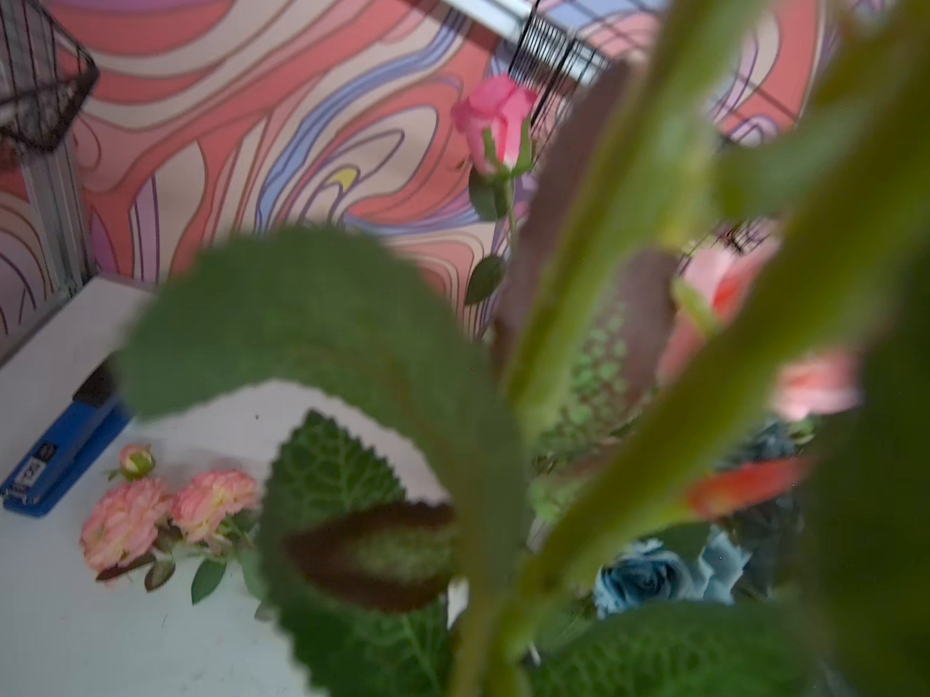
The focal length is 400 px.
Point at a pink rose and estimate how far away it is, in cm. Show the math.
Position in the image: (117, 536)
Endpoints: (107, 493), (143, 553)
Size in pixels = √((143 − 107)² + (553 − 493)²) = 70 px
Real size ≈ 5.6 cm
Depth = focal length × real size / size in pixels = 400 × 5.6 / 70 = 32.0 cm
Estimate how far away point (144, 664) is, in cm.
32.0
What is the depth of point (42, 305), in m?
0.502
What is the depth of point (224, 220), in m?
0.533
